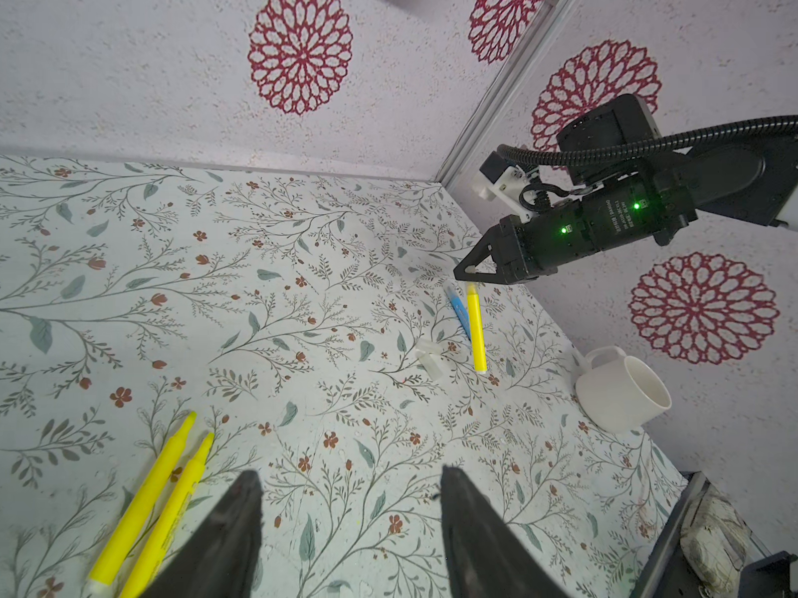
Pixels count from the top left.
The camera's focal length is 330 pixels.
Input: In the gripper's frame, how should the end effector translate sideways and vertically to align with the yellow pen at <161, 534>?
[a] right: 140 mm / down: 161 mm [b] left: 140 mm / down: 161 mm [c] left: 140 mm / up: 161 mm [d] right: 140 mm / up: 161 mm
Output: b
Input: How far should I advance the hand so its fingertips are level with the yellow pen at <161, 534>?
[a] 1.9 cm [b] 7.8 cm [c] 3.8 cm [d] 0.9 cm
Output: b
